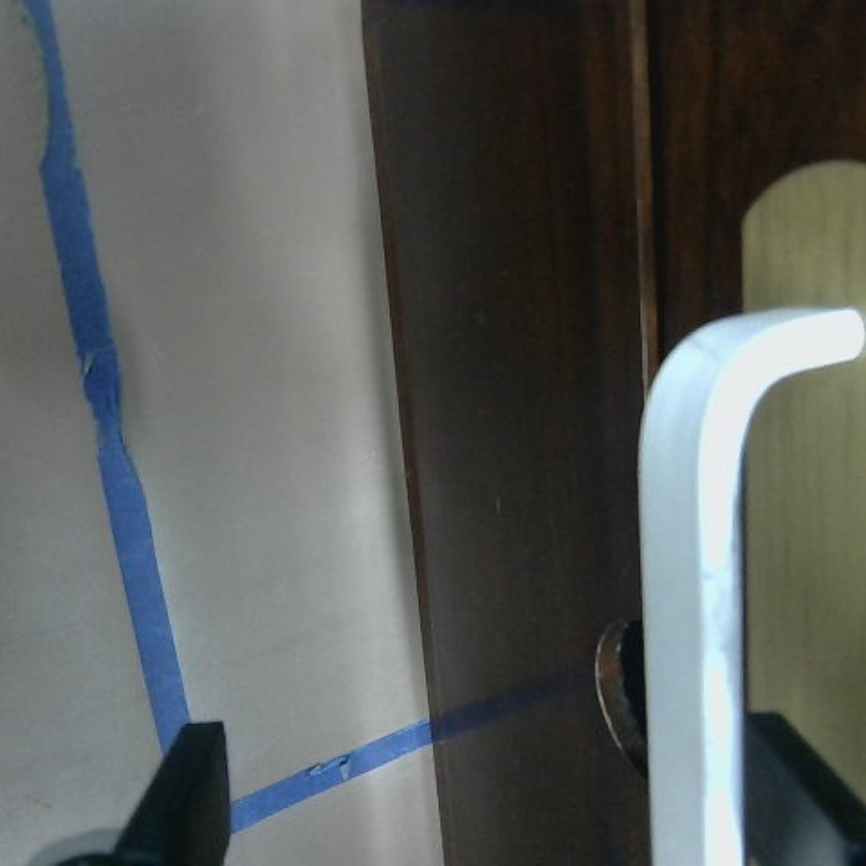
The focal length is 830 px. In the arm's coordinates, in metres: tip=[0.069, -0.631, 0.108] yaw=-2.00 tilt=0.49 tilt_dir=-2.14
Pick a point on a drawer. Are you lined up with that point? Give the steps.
Drawer: at (693, 109)
Spot straight below the gripper: (278, 568)
Gap right in the picture ≈ 0.033 m
Gap up in the picture ≈ 0.114 m
Picture right, in the arm's axes = (cos(yaw), sin(yaw)) = (cos(-2.00), sin(-2.00)) = (-0.416, -0.909)
Picture up, in the arm's axes = (-sin(yaw), cos(yaw)) = (0.909, -0.416)
Move = gap right · picture right + gap up · picture up = 0.033 · (-0.416, -0.909) + 0.114 · (0.909, -0.416) = (0.090, -0.077) m
Goal = tip + move = (0.069, -0.631) + (0.090, -0.077) = (0.159, -0.708) m
Length of the move = √(0.090² + (-0.077)²) = 0.118 m
Lined up (within 0.02 m)? 0.118 ≥ 0.02, so no
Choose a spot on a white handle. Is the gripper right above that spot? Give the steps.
White handle: at (711, 594)
Spot straight below the gripper: (278, 568)
Gap right in the picture ≈ 0.011 m
Gap up in the picture ≈ 0.041 m (measured in the arm's xy plane; from this camera angle, the point appears below the landing spot)
Picture right, in the arm's axes = (cos(yaw), sin(yaw)) = (cos(-2.00), sin(-2.00)) = (-0.416, -0.909)
Picture up, in the arm's axes = (-sin(yaw), cos(yaw)) = (0.909, -0.416)
Move = gap right · picture right + gap up · picture up = 0.011 · (-0.416, -0.909) + 0.041 · (0.909, -0.416) = (0.033, -0.027) m
Goal = tip + move = (0.069, -0.631) + (0.033, -0.027) = (0.102, -0.658) m
Length of the move = √(0.033² + (-0.027)²) = 0.043 m
Lined up (within 0.02 m)? 0.043 ≥ 0.02, so no
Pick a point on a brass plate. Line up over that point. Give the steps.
Brass plate: at (841, 271)
Spot straight below the gripper: (278, 568)
Gap right in the picture ≈ 0.034 m
Gap up in the picture ≈ 0.086 m
Picture right, in the arm's axes = (cos(yaw), sin(yaw)) = (cos(-2.00), sin(-2.00)) = (-0.416, -0.909)
Picture up, in the arm's axes = (-sin(yaw), cos(yaw)) = (0.909, -0.416)
Move = gap right · picture right + gap up · picture up = 0.034 · (-0.416, -0.909) + 0.086 · (0.909, -0.416) = (0.064, -0.067) m
Goal = tip + move = (0.069, -0.631) + (0.064, -0.067) = (0.133, -0.698) m
Length of the move = √(0.064² + (-0.067)²) = 0.093 m
Lined up before the move (within 0.02 m)? 0.093 ≥ 0.02, so no
